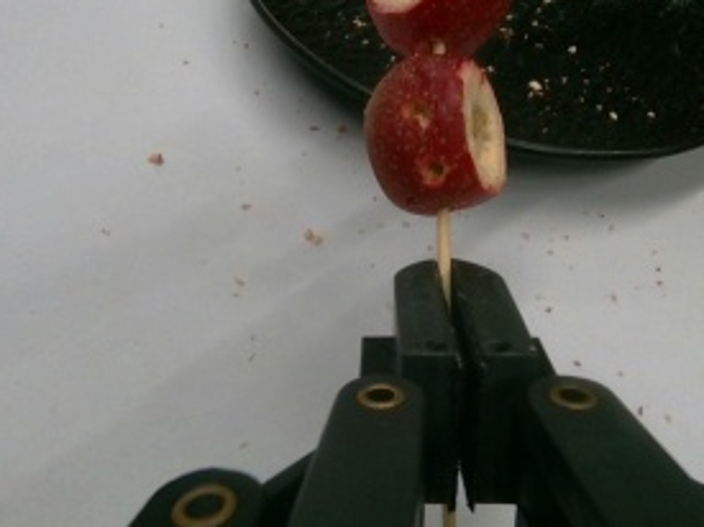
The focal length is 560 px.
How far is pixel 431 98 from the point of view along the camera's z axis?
0.080 metres

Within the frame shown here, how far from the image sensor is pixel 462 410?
7.9cm

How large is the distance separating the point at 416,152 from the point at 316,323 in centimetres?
7.2

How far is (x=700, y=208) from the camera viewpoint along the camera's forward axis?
0.597ft

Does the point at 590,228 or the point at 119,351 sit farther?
the point at 590,228

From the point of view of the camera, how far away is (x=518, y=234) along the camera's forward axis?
0.168 metres

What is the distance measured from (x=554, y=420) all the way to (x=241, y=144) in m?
0.141

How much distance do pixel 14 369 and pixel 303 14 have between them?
13.9cm

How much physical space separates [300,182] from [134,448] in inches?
3.44

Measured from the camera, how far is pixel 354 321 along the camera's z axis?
0.478 ft

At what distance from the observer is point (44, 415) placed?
4.95 inches

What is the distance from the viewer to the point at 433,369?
0.250 ft

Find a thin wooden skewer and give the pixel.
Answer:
[441,244]

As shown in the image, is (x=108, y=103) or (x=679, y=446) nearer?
(x=679, y=446)

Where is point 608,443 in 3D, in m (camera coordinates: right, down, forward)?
(0.028, 0.020, 0.058)

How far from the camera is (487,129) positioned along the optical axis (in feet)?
0.275

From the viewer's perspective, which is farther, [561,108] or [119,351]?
[561,108]

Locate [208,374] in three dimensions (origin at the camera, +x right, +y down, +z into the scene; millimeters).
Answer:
(-34, 27, 134)
